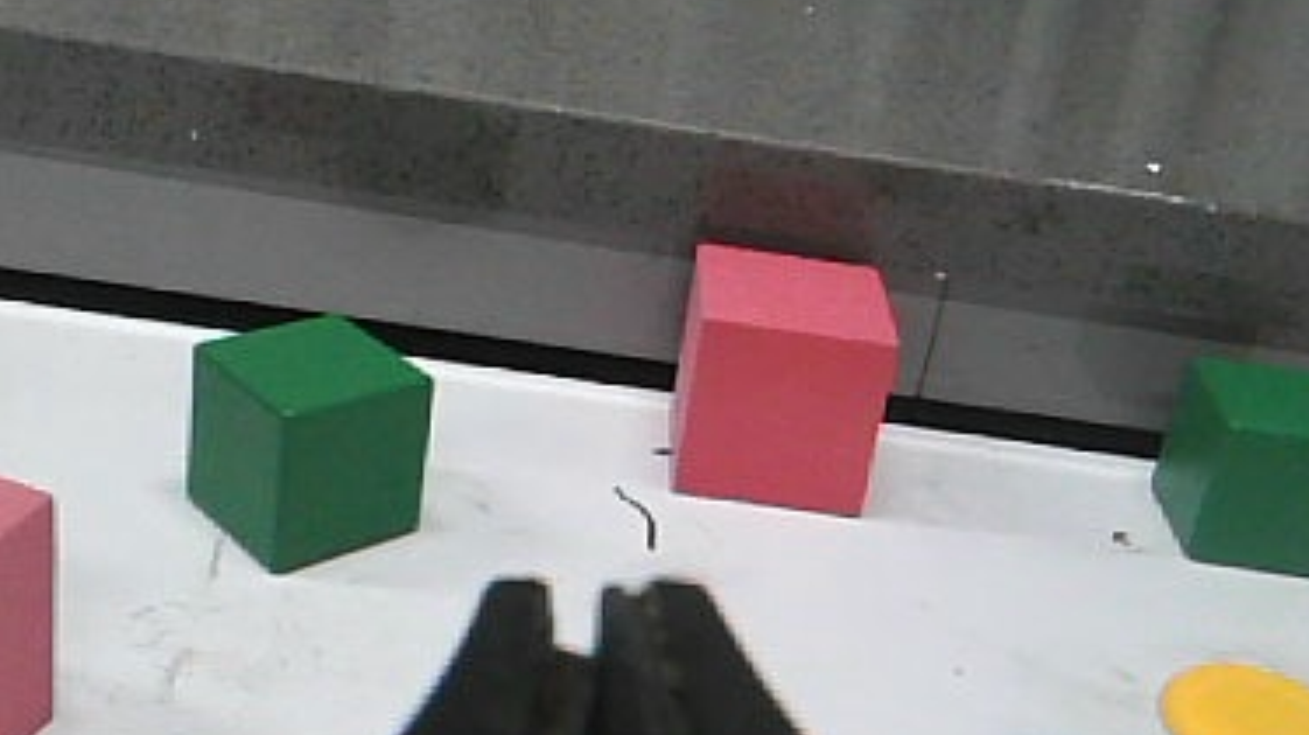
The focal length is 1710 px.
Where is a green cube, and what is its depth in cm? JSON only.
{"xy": [313, 418], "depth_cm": 44.4}
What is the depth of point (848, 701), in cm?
44.4
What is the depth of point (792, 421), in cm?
51.7
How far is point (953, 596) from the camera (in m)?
0.497
